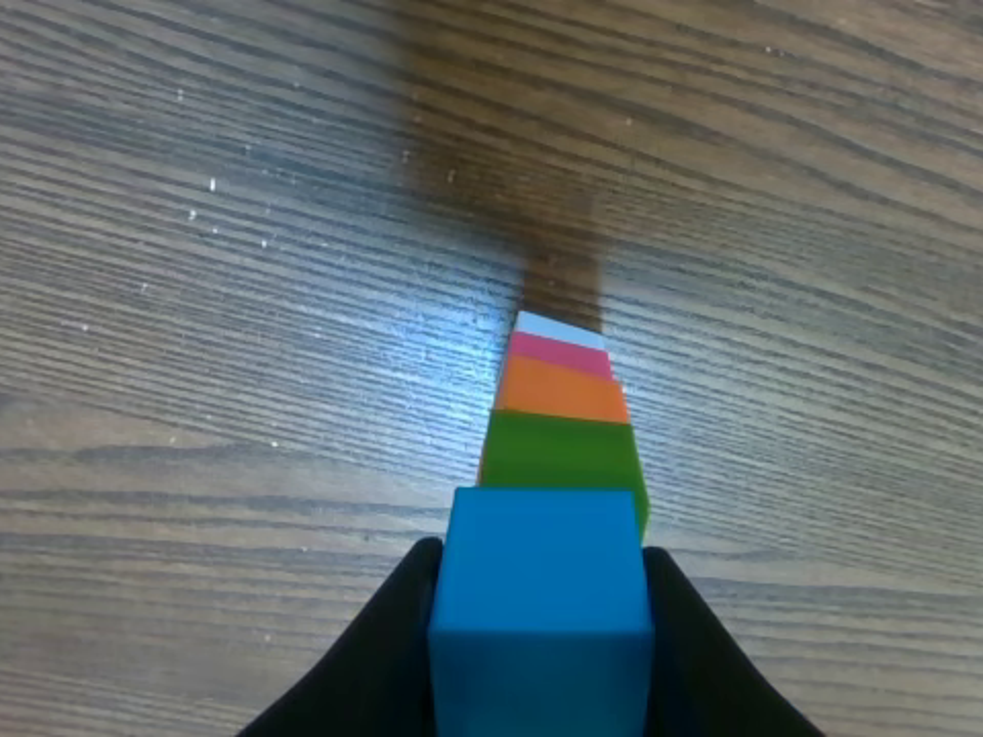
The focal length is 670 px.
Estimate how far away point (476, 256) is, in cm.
19.0
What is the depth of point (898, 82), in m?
0.172
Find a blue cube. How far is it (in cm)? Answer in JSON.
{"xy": [543, 631], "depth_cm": 7.5}
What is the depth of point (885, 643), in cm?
24.5
